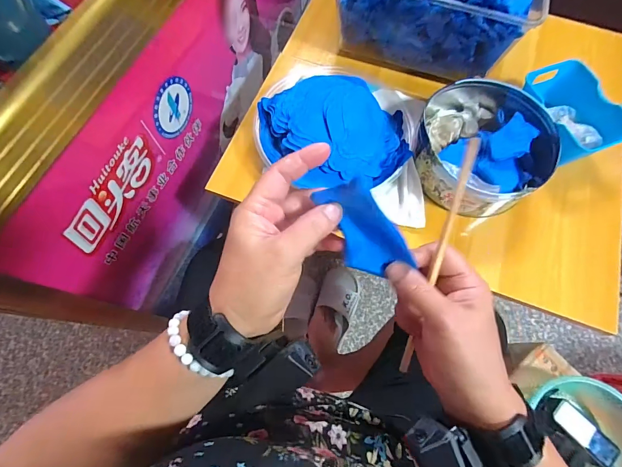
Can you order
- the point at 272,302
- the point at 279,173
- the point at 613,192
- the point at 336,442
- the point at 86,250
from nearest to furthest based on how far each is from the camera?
the point at 272,302
the point at 279,173
the point at 336,442
the point at 86,250
the point at 613,192

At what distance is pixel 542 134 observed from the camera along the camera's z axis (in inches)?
19.28

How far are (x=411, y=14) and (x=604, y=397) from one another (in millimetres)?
803

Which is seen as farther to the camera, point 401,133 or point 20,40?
point 401,133

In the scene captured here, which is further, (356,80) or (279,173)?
(356,80)

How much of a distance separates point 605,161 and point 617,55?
0.762 feet

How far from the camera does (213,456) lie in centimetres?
20.5

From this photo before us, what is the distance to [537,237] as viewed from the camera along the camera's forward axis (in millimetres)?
486

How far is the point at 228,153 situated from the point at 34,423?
1.270ft

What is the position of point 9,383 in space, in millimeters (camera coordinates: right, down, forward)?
(-745, 371, 822)

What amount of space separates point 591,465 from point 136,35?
1.045 m

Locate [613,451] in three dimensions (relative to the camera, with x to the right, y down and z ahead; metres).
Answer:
(0.585, 0.422, 0.643)

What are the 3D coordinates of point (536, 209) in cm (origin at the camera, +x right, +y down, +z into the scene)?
(33.8, -3.5, 49.8)

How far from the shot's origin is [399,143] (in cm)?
51.5

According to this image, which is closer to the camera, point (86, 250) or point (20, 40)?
point (20, 40)

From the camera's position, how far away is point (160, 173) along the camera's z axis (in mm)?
529

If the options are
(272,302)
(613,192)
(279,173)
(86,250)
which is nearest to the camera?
(272,302)

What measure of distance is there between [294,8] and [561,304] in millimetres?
785

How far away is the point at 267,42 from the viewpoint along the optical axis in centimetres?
70.6

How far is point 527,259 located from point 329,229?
0.376 metres

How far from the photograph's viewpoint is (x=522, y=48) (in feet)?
1.970

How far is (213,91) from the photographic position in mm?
607

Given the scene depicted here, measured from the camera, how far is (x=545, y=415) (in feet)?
2.149
